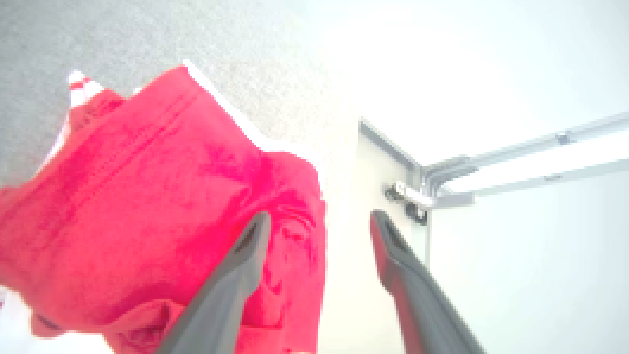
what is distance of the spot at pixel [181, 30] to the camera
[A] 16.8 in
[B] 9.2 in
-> [B] 9.2 in
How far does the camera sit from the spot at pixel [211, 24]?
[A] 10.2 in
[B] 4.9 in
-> [A] 10.2 in
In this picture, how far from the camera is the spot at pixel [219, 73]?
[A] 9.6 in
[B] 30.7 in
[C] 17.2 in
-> [A] 9.6 in
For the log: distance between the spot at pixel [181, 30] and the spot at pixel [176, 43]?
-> 0.7 in
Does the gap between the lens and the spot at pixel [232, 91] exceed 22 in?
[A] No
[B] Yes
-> [A] No
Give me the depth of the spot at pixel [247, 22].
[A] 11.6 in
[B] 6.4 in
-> [A] 11.6 in
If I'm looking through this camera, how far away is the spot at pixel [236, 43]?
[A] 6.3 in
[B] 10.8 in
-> [B] 10.8 in
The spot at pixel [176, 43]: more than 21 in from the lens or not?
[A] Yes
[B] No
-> [B] No
